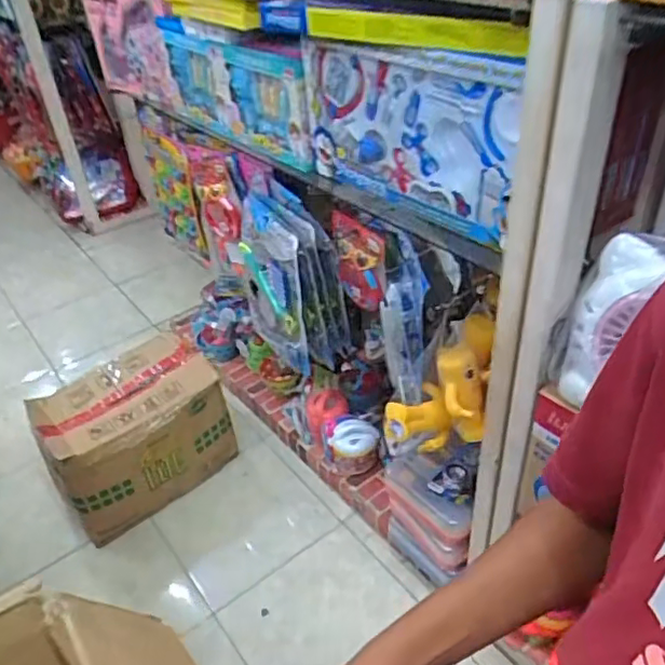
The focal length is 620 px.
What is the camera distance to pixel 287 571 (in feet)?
5.250

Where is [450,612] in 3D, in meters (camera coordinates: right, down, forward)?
(0.081, 0.191, 0.421)

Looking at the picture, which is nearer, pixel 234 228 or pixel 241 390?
pixel 234 228

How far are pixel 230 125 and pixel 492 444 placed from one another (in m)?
0.940

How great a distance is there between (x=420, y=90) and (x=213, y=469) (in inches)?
49.79

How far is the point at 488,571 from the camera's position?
431mm

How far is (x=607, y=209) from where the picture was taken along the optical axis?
0.941 m

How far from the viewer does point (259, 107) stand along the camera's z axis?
1337 millimetres

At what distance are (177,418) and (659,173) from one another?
123.1cm

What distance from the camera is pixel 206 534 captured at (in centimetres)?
179.5

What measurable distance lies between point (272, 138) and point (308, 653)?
1.161 m

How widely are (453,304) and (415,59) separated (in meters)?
0.409

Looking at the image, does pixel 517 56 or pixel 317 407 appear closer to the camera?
pixel 517 56

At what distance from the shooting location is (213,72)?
133.0 centimetres

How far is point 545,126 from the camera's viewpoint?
27.34 inches

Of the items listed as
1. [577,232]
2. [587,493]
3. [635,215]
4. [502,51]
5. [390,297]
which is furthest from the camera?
[390,297]

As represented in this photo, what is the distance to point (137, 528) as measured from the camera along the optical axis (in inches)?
67.01

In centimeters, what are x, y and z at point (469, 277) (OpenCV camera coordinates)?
(23.8, -9.5, 107.6)

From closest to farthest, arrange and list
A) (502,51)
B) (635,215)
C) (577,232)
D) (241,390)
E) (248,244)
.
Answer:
(577,232)
(502,51)
(635,215)
(248,244)
(241,390)

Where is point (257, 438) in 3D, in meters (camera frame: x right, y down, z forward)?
(-0.234, 0.331, 1.921)

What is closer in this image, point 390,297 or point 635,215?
point 635,215

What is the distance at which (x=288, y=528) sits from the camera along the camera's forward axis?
1703 mm

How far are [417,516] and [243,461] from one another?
65.3 cm
